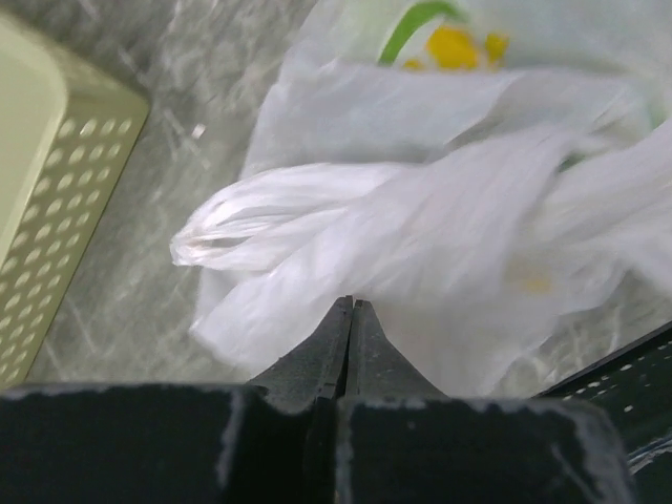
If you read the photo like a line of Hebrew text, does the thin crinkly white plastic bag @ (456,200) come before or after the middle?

before

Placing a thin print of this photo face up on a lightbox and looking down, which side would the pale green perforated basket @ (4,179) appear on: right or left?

left

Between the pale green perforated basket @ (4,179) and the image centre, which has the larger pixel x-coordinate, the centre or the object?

the centre

